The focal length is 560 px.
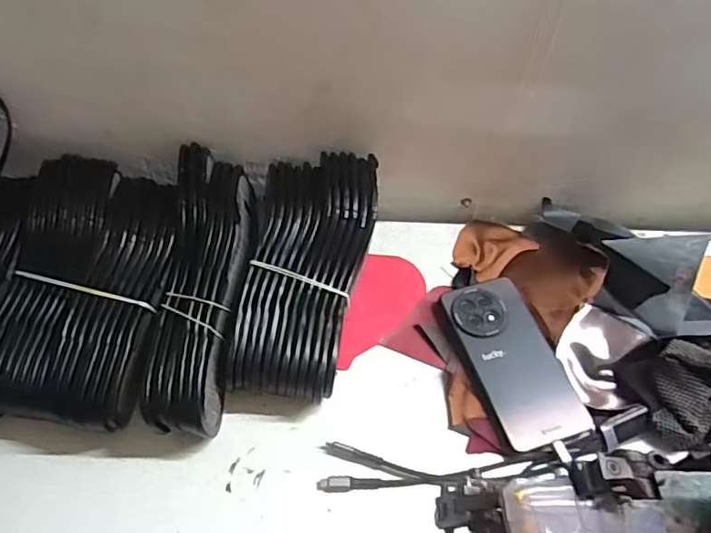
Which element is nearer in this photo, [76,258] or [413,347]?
[76,258]

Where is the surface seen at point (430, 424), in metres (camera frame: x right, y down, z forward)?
(0.066, 0.142, 0.505)

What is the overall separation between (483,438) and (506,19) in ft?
1.179

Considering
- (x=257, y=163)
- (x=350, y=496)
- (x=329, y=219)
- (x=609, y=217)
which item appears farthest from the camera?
(x=609, y=217)

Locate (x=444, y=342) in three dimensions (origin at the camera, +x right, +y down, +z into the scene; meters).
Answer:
(0.085, 0.073, 0.545)

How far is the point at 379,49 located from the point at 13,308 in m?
0.389

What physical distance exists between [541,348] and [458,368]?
0.082 m

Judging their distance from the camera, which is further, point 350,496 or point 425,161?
point 425,161

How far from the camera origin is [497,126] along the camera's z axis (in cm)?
56.6

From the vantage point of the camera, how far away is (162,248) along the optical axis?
49.2 cm

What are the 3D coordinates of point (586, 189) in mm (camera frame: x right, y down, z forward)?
(262, -88, 653)

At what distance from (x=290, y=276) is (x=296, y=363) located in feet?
0.260

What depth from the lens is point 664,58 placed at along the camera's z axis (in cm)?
50.7

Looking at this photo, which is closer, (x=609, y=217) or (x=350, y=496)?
(x=350, y=496)

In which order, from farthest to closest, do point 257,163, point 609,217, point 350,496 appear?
point 609,217
point 257,163
point 350,496

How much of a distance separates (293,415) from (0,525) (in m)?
0.250

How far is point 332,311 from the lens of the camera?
49.8 cm

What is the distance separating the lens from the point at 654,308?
0.558 meters

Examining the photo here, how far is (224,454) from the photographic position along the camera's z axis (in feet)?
1.558

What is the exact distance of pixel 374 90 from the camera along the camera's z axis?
520 millimetres

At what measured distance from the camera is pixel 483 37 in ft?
1.607

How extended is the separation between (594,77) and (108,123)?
47.3 centimetres

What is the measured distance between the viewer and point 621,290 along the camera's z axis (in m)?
0.580
